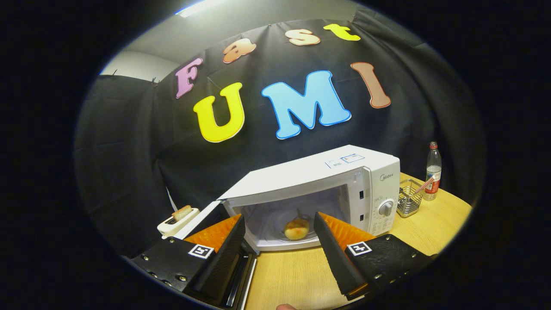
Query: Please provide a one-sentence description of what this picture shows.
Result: A fisheye view shows a two-fingered gripper in front of an open white microwave with a round yellowish-brown item inside, with colourful letters on a black backdrop behind it.
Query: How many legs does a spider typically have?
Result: Eight legs
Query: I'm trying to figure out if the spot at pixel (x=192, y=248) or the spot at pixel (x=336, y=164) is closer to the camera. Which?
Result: Closer: the spot at pixel (x=192, y=248)
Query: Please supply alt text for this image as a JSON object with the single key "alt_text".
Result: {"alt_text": "Fisheye view of a gripper reaching towards an open white microwave on a wooden table."}
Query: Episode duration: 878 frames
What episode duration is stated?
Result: 878 frames
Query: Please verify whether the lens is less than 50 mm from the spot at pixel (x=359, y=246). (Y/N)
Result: N
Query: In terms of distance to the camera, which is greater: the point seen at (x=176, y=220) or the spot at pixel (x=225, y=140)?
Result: The spot at pixel (x=225, y=140), it's more distant.
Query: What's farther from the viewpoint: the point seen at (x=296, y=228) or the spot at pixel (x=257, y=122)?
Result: The spot at pixel (x=257, y=122) is the farther one.
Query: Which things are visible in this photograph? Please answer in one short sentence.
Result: A microwave, a round item inside it, gripper fingers, a wire basket, a bottle, a table and colourful letters on a black curtain are visible.
